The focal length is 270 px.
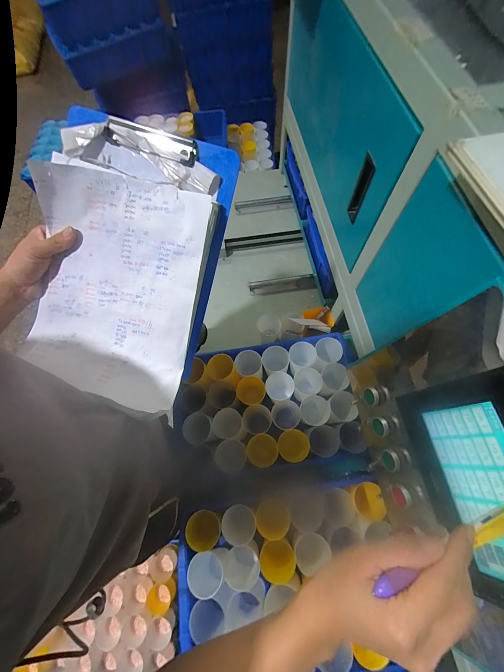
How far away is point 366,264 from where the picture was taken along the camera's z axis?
1.734 feet

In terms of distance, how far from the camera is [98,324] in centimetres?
37.5

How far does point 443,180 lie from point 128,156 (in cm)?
36.9

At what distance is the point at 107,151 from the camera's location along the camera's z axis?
332 mm

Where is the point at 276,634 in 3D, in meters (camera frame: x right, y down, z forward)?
(0.021, 0.251, 0.225)

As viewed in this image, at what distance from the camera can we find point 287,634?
22.2 centimetres

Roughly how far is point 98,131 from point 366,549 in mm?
513

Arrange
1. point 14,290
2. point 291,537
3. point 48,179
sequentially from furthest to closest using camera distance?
point 291,537 → point 14,290 → point 48,179

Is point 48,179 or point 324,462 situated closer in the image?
point 48,179

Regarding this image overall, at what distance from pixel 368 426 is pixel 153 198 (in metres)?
0.446

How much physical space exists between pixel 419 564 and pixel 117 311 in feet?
1.321

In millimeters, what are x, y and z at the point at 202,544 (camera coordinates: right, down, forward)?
(-88, 373, 479)

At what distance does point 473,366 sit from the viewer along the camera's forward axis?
10.59 inches

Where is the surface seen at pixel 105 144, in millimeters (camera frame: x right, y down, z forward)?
(-180, -234, 329)

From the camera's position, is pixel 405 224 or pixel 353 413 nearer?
pixel 405 224

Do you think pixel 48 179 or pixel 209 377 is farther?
pixel 209 377

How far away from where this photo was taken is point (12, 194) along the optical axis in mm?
1753

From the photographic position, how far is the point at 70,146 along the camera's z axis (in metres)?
0.324

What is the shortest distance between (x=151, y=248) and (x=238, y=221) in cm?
72.1

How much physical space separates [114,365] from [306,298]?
24.68 inches

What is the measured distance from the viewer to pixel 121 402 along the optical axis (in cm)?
34.5

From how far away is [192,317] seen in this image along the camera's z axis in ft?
1.159

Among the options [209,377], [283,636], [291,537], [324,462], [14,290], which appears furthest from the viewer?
[209,377]
